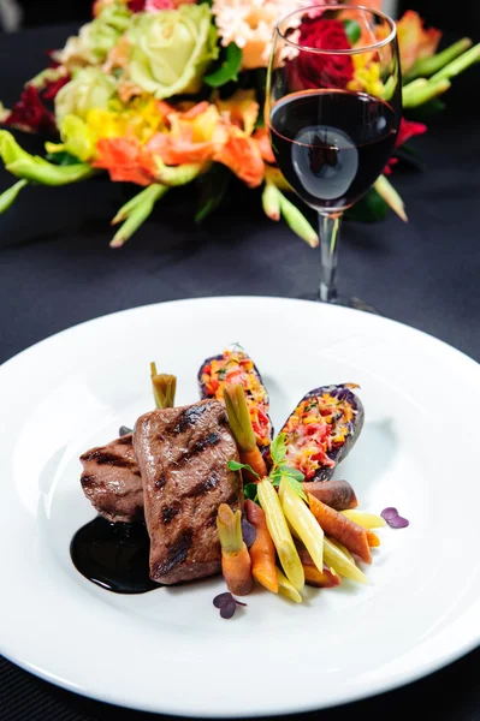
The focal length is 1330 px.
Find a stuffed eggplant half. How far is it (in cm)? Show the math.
Position in the image: (250, 383)
Endpoints: (214, 356), (272, 436)
Size in pixels = sqrt((272 - 214)^2 + (436 - 356)^2) = 99 px
Physical size: about 5.8 cm
Depth = focal length * physical size / size in pixels = 1330 * 5.8 / 99 = 77.9 cm
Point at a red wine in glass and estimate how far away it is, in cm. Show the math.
Position in the image: (333, 113)
Endpoints: (329, 301), (336, 3)
Size in pixels = sqrt((336 - 329)^2 + (301 - 3)^2) = 298 px
Physical size: about 18.5 cm
Depth = focal length * physical size / size in pixels = 1330 * 18.5 / 298 = 82.6 cm
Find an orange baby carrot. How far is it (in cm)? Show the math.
Position in the image: (262, 549)
Endpoints: (253, 501), (272, 593)
Size in pixels = sqrt((272 - 253)^2 + (593 - 501)^2) = 94 px
Physical size: about 4.7 cm
Depth = focal length * physical size / size in pixels = 1330 * 4.7 / 94 = 66.5 cm
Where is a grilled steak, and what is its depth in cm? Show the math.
Position in the image: (187, 487)
Endpoints: (179, 581), (191, 405)
Size in pixels = sqrt((191 - 179)^2 + (581 - 405)^2) = 176 px
Physical size: about 9.2 cm
Depth = focal length * physical size / size in pixels = 1330 * 9.2 / 176 = 69.5 cm
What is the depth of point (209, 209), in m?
1.00
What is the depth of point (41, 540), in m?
0.70
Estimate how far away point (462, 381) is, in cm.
77.2
